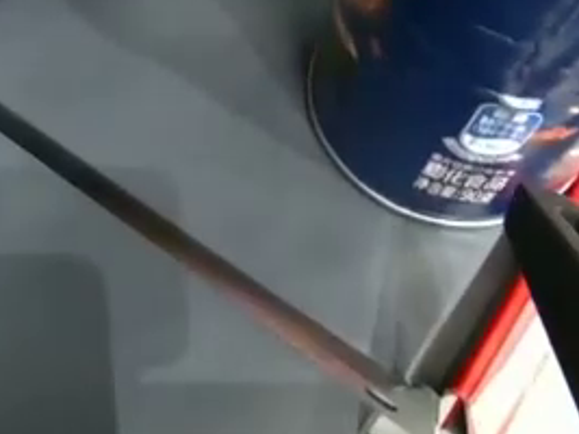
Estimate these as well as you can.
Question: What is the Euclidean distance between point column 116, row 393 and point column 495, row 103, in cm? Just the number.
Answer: 9.2

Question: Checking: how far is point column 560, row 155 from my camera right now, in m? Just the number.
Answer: 0.148

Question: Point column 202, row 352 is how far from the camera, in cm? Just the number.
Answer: 15.0

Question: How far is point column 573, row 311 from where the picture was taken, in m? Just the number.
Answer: 0.116

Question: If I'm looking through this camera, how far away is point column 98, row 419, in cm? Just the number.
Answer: 14.2

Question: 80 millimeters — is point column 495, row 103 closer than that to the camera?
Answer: no

